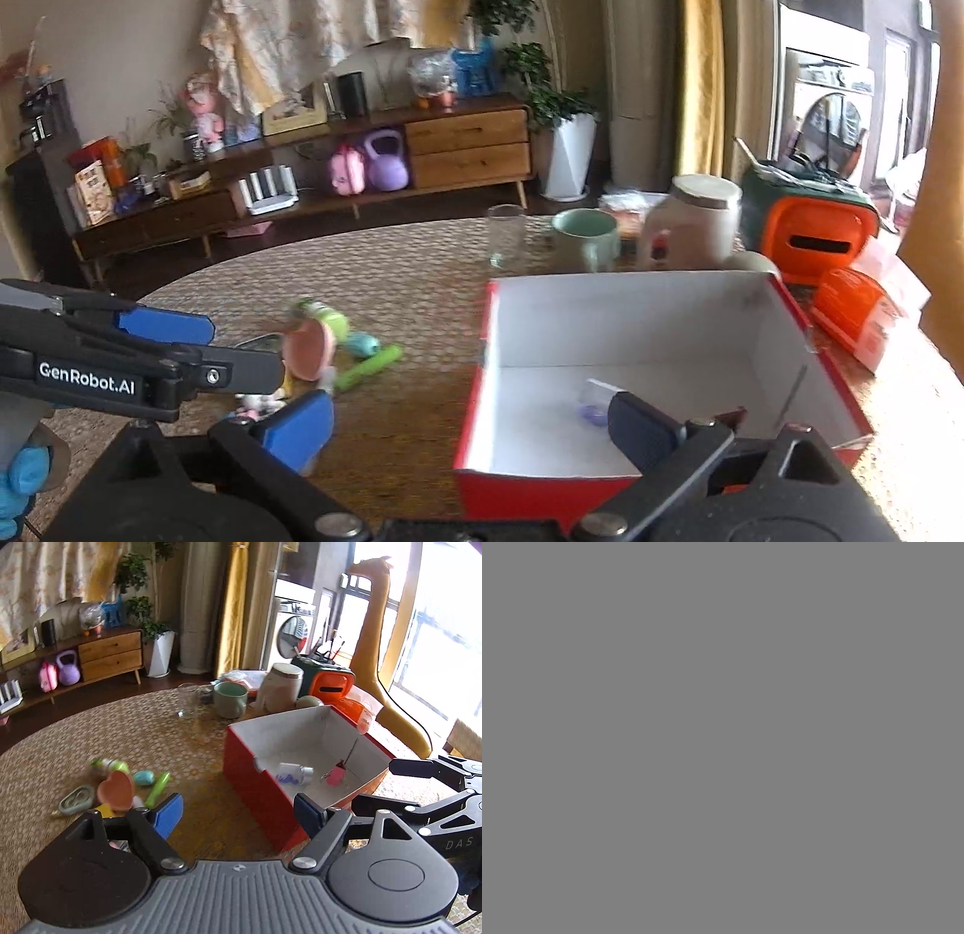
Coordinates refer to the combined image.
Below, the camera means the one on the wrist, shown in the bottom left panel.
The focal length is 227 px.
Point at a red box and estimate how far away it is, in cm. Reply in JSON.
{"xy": [256, 789], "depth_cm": 34.2}
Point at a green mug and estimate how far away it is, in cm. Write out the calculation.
Location: (230, 700)
Edge pixels: (213, 699), (247, 701)
Apparent size = √((247 - 213)² + (701 - 699)²) = 34 px
True size ≈ 8.5 cm
Distance = focal length · true size / apparent size = 227 · 8.5 / 34 = 56.8 cm
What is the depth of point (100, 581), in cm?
114.0
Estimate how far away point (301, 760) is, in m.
0.496
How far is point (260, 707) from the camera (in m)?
0.597
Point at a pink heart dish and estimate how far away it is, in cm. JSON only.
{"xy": [116, 791], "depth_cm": 33.5}
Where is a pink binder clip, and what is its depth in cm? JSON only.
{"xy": [336, 776], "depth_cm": 42.5}
